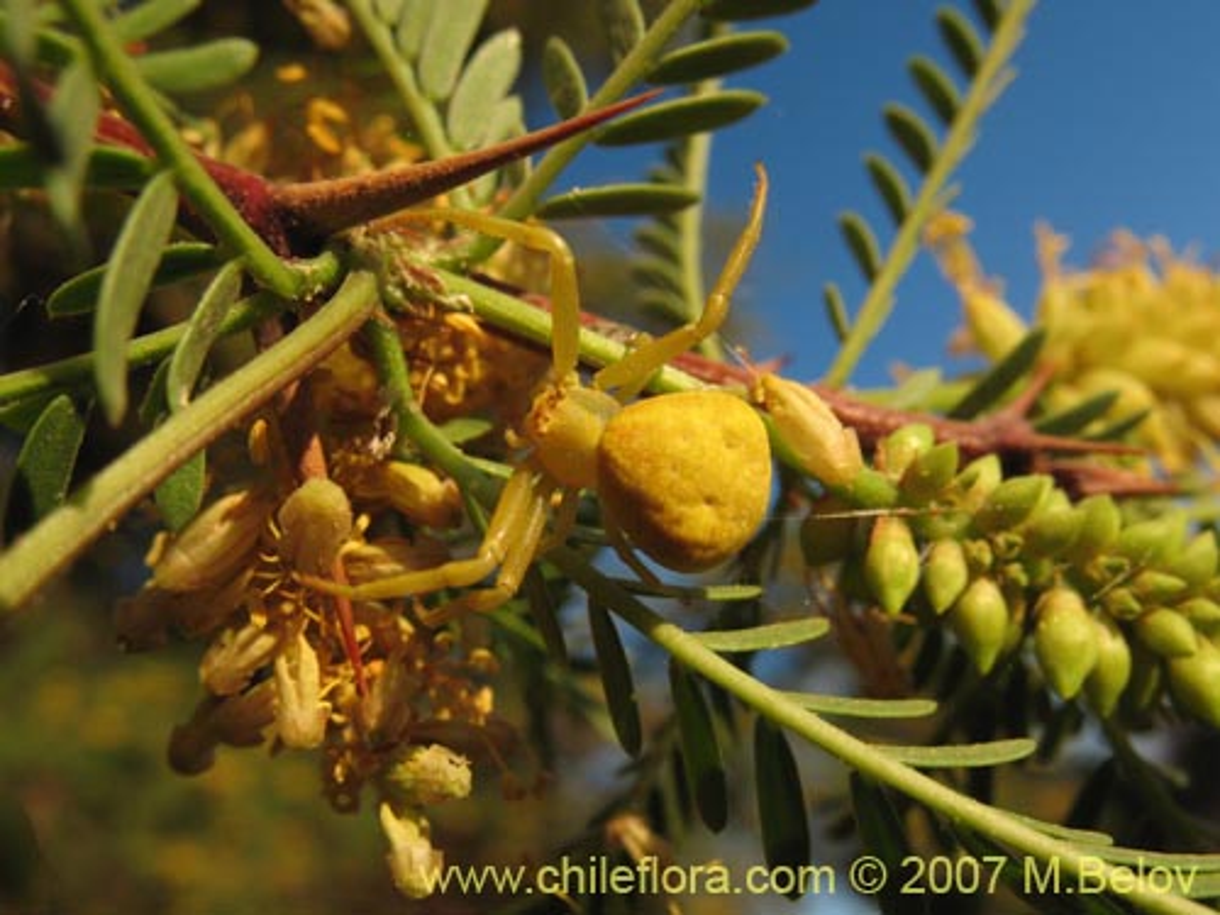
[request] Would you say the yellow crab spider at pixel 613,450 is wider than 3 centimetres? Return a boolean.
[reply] False
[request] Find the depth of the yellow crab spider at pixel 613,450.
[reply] 69 millimetres.
